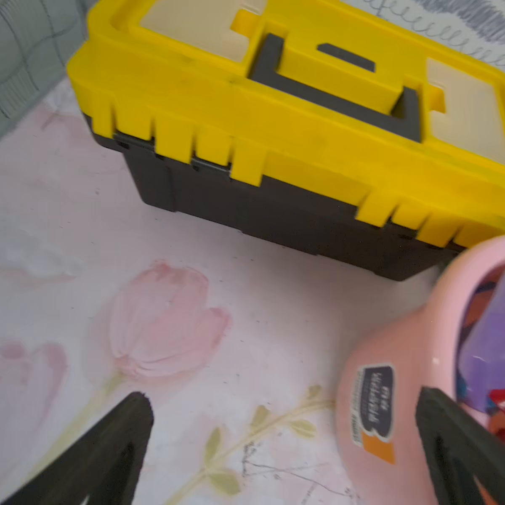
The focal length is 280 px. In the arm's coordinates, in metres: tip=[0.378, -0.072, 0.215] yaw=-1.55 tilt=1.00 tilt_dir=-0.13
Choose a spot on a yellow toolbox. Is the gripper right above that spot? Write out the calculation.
Yellow toolbox: pixel (293, 121)
Going straight down, the gripper lands at: (236, 412)
Gap right in the picture ≈ 0.010 m
Gap up in the picture ≈ 0.153 m
Picture right, in the arm's axes = (cos(yaw), sin(yaw)) = (cos(-1.55), sin(-1.55)) = (0.021, -1.000)
Picture up, in the arm's axes = (-sin(yaw), cos(yaw)) = (1.000, 0.021)
Move = gap right · picture right + gap up · picture up = 0.010 · (0.021, -1.000) + 0.153 · (1.000, 0.021) = (0.153, -0.007) m
New position = tip + move = (0.378, -0.072) + (0.153, -0.007) = (0.531, -0.079) m
Length of the move = √(0.153² + (-0.007)²) = 0.153 m
Lined up (within 0.02 m)? 0.153 ≥ 0.02, so no
